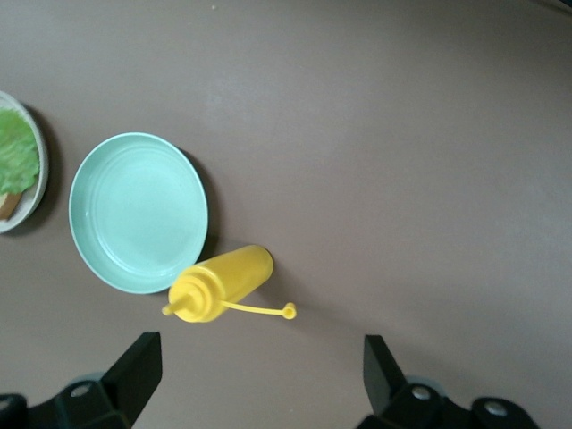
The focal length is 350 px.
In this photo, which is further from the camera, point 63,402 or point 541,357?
point 541,357

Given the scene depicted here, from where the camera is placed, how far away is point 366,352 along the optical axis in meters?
0.142

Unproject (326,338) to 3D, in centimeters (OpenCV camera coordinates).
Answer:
(4.4, 14.2, 40.1)

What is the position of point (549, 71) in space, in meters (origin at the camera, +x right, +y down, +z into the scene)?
(0.252, -0.140, 0.332)

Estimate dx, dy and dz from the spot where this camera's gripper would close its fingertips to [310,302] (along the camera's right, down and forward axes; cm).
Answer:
(3.7, 4.1, 23.9)

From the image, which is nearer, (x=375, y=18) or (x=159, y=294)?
(x=375, y=18)

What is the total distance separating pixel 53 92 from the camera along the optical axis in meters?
0.474

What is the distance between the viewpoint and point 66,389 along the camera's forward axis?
0.343 feet

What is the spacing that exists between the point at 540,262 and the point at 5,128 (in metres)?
0.652

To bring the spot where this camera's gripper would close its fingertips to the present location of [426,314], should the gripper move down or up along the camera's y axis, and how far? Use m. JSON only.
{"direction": "down", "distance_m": 0.046}

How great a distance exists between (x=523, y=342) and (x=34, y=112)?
0.673 m

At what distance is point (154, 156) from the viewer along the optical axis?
43.3 centimetres

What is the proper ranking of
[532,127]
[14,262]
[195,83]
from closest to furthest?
1. [532,127]
2. [195,83]
3. [14,262]

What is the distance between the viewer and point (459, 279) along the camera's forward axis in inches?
14.25

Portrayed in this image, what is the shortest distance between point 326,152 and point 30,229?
1.450ft

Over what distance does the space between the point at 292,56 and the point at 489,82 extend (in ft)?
0.682

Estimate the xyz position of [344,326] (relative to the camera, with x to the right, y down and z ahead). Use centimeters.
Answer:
(6.4, 12.6, 39.4)

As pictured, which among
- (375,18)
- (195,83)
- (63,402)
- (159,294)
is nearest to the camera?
(63,402)

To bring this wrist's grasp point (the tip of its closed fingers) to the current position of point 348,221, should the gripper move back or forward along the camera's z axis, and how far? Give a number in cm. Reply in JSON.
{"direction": "forward", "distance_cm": 22.3}

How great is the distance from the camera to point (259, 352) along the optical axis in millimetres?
423

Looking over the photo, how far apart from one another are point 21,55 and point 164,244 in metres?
0.344

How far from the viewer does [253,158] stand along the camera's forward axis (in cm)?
41.0

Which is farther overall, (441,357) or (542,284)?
(441,357)

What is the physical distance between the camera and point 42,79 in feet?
1.565

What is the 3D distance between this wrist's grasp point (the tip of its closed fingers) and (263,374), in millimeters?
293

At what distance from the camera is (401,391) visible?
0.350ft

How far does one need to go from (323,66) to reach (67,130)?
1.175 feet
